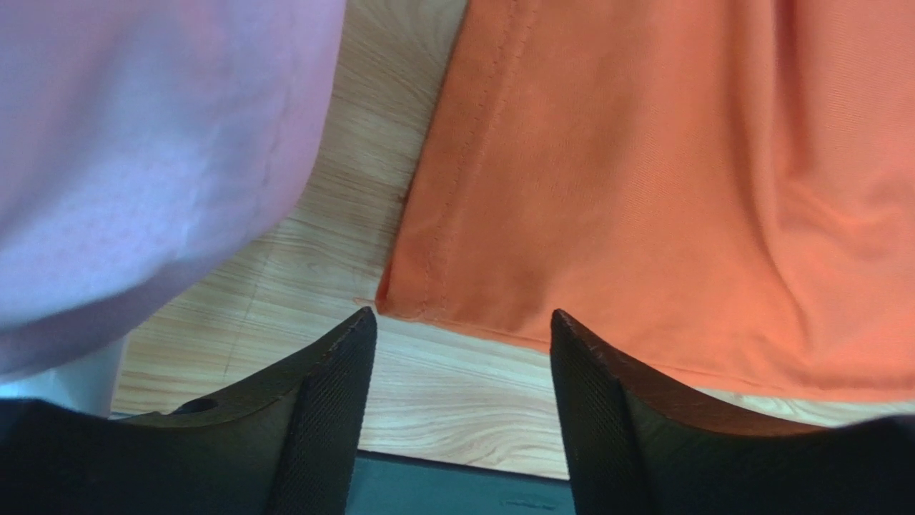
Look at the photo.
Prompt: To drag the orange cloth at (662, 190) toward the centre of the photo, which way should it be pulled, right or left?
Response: left

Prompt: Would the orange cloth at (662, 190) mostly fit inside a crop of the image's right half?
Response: yes

